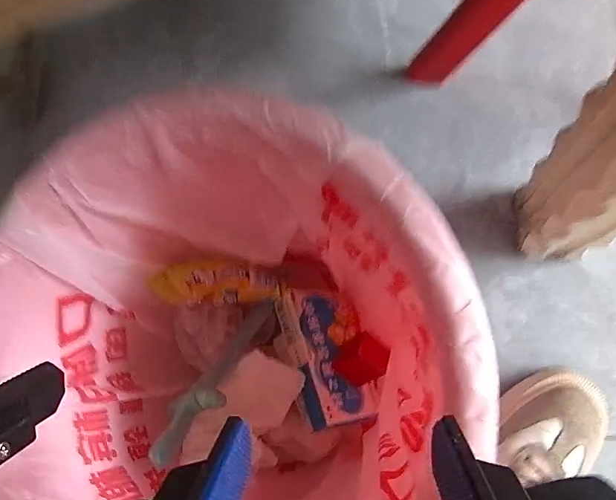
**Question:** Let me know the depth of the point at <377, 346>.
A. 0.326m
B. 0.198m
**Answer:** A.

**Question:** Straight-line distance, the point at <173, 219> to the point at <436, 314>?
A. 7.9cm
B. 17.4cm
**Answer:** B.

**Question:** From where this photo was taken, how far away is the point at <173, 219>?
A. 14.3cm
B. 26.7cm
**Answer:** B.

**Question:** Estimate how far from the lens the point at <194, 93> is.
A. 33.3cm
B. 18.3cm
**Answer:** B.

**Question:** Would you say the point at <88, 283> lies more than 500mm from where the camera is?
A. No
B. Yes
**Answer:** A.

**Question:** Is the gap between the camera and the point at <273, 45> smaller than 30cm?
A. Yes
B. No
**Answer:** B.

